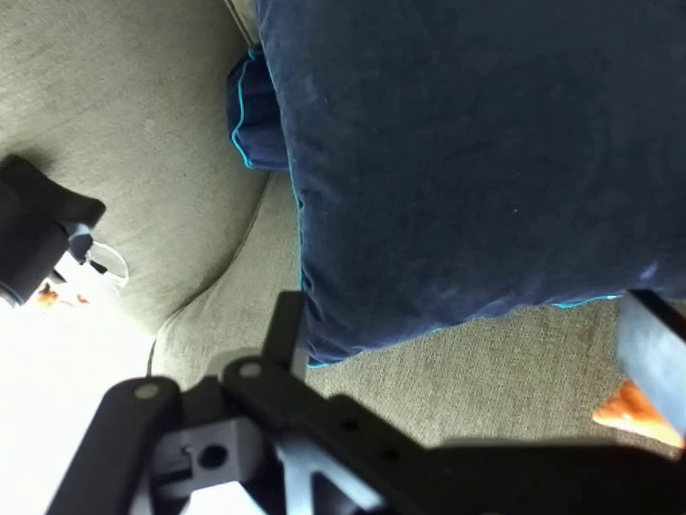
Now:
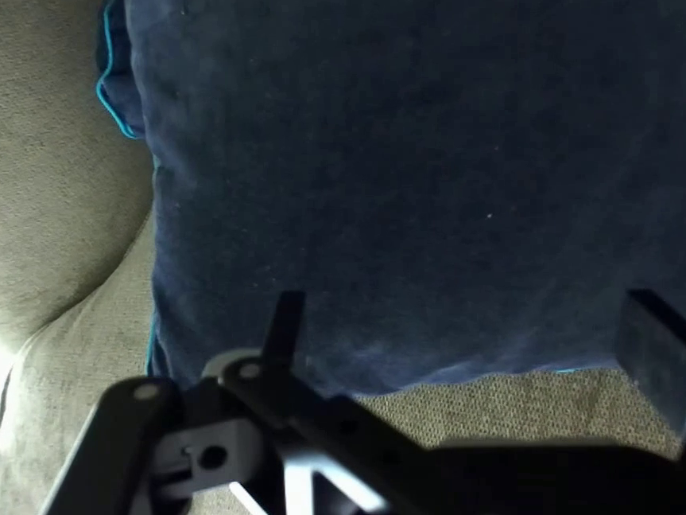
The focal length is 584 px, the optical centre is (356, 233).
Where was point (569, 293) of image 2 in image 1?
[562, 252]
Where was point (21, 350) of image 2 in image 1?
[162, 329]
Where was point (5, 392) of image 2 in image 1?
[150, 361]
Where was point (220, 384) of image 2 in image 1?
on the gripper
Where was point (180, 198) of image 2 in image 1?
[327, 209]
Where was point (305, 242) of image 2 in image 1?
[409, 231]
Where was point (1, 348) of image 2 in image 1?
[144, 329]
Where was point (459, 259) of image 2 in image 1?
[499, 236]
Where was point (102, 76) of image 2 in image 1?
[236, 127]
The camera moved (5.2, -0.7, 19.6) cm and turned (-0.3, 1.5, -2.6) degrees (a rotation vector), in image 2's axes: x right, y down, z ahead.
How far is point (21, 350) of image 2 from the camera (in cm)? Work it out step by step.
Match in image 1: (162, 329)
Lens distortion: small
With the camera's turn undone = (162, 329) rotated by (0.3, -1.5, 2.6) degrees = (141, 317)
Parallax in x = 141 − 21 = 120 px
Pixels from centre = 141 − 356 = -215 px
Depth = (focal length × move right − pixels from centre × move ahead) / parallax = (584 × 5.2 − (-215) × 19.6) / 120 = (3036.8 − (-4214)) / 120 = 7250.8 / 120 = 60.4 cm
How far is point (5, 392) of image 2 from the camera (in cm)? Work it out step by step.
Match in image 1: (150, 361)
Lens distortion: small
With the camera's turn undone = (150, 361) rotated by (0.3, -1.5, 2.6) degrees = (127, 349)
Parallax in x = 127 − 5 = 122 px
Pixels from centre = 127 − 356 = -229 px
Depth = (focal length × move right − pixels from centre × move ahead) / parallax = (584 × 5.2 − (-229) × 19.6) / 122 = (3036.8 − (-4488.4)) / 122 = 7525.2 / 122 = 61.7 cm
